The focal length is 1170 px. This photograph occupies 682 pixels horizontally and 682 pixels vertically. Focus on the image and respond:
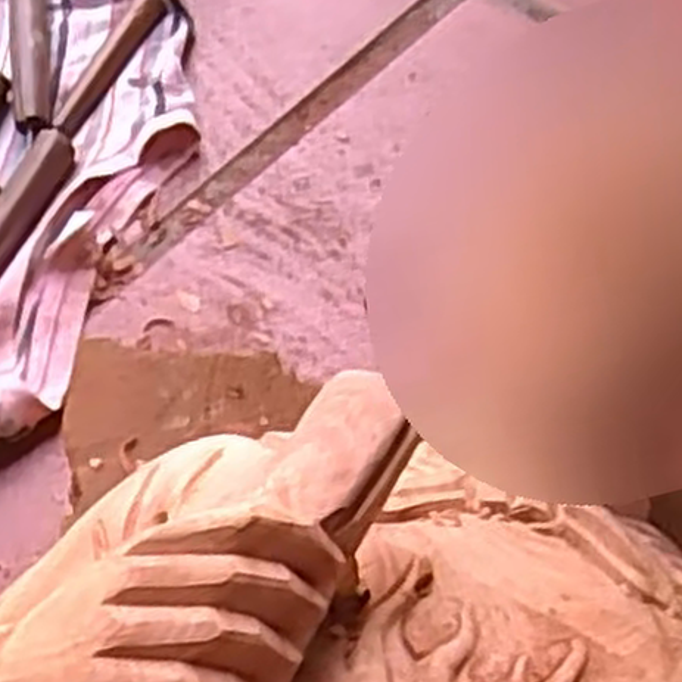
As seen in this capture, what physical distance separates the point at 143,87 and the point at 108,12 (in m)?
0.072

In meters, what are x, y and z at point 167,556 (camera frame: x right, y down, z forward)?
(-0.031, 0.038, 0.207)

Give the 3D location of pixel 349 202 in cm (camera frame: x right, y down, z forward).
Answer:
(0.4, -7.1, 60.2)

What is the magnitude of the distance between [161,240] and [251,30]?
0.514ft

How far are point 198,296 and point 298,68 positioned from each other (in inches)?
6.52

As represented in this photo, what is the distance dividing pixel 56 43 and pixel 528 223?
295 mm

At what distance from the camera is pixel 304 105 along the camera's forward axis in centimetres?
65.2

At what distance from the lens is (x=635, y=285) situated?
1.883 feet

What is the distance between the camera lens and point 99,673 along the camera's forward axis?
19.6 centimetres

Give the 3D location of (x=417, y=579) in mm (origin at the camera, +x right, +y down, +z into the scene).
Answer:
(16, 52, 257)

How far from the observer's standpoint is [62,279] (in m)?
0.577

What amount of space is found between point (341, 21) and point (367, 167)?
0.393 feet

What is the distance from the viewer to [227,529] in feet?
0.686

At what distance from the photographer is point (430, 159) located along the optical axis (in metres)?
0.608

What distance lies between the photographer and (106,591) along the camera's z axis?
0.202 meters

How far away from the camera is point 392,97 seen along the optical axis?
0.640m

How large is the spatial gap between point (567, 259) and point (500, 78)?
112 millimetres

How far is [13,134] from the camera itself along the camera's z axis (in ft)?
2.075
